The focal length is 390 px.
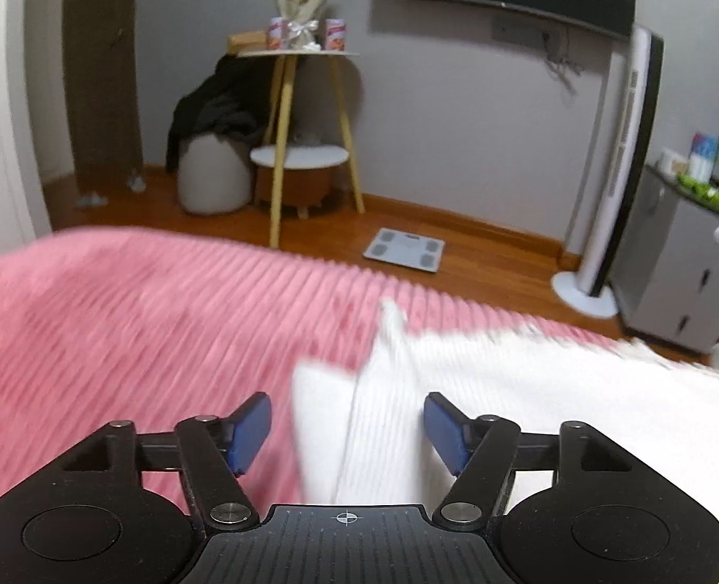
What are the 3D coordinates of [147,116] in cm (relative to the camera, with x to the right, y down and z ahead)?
(-124.0, -105.3, 190.4)

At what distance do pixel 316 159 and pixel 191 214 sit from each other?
0.656 meters

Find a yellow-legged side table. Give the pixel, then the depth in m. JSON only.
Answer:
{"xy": [300, 158], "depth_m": 1.436}

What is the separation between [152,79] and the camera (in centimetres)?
176.6

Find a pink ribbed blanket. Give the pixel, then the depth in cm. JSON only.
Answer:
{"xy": [109, 337], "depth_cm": 24.7}

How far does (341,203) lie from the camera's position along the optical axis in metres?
1.758

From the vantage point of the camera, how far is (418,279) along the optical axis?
4.284ft

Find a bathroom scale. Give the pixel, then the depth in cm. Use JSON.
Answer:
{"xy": [404, 249], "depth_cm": 144.8}

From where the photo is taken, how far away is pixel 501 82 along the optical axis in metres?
1.283

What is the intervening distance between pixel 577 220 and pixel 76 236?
161.9cm

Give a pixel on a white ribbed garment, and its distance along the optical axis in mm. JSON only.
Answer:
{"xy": [526, 399], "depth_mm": 211}

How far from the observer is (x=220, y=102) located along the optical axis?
1.351 m

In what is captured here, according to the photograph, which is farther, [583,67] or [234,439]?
[583,67]

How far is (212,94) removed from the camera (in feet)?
4.452

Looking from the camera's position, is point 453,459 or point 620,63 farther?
point 620,63

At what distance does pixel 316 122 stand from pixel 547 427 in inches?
64.69

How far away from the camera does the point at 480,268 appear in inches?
55.11

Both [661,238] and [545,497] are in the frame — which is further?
[661,238]

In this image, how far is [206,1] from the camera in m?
1.441

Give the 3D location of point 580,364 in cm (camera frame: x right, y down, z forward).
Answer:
(16.1, 5.1, 24.9)

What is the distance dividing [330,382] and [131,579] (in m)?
0.161
